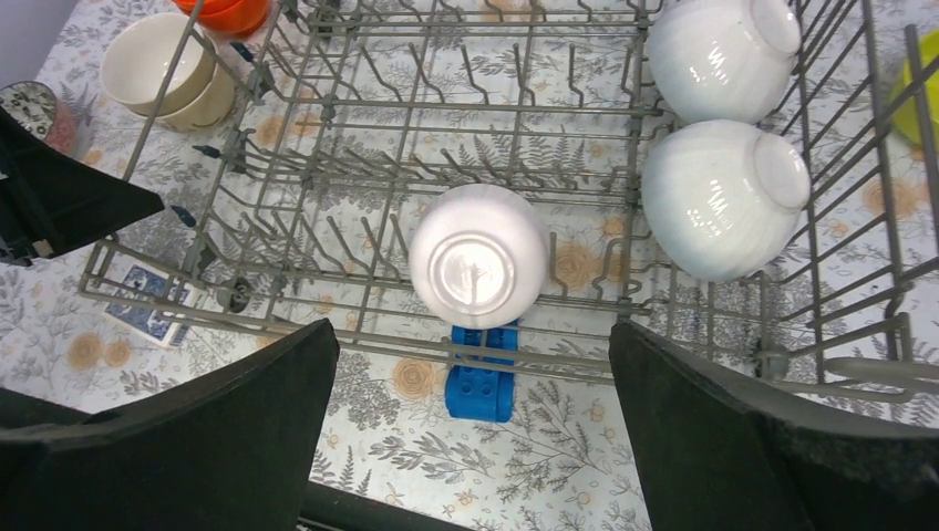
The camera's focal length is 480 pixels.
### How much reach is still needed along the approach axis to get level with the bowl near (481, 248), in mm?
141 millimetres

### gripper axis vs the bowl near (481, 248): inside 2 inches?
nope

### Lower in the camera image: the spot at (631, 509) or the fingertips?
the spot at (631, 509)

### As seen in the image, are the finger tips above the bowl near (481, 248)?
nope

